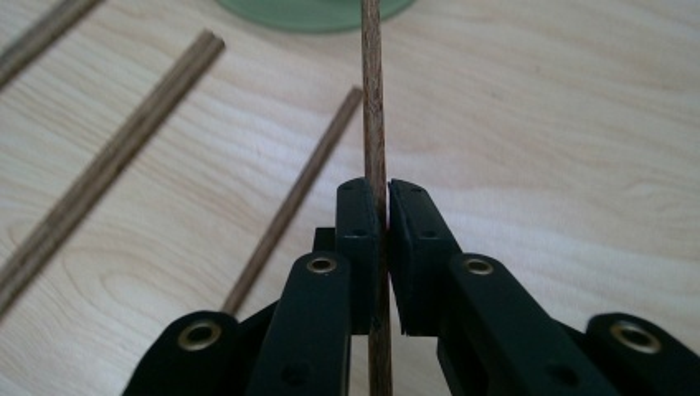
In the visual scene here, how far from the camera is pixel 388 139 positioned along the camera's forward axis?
184 millimetres

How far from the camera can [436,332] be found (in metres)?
0.08

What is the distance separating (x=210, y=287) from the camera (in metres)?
0.15

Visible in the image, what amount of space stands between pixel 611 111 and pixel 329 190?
0.16 meters

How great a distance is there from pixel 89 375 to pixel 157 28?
0.18 m

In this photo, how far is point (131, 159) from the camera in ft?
0.57

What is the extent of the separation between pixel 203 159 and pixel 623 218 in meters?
0.21

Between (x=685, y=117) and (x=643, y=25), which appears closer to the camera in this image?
(x=685, y=117)

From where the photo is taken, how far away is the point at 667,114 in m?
0.20

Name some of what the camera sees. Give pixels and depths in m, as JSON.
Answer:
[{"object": "thin wooden stick", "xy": [373, 106], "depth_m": 0.119}]

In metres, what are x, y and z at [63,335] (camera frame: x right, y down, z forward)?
(-0.116, 0.056, 0.144)

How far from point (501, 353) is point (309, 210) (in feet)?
0.41

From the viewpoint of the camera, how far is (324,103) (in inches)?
7.51

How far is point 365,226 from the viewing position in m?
0.08

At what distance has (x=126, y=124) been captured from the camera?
0.18 meters

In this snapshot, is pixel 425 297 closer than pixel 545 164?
Yes

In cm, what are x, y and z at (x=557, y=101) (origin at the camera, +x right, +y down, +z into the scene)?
(11.5, -5.3, 19.7)

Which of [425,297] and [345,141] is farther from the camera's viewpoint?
[345,141]
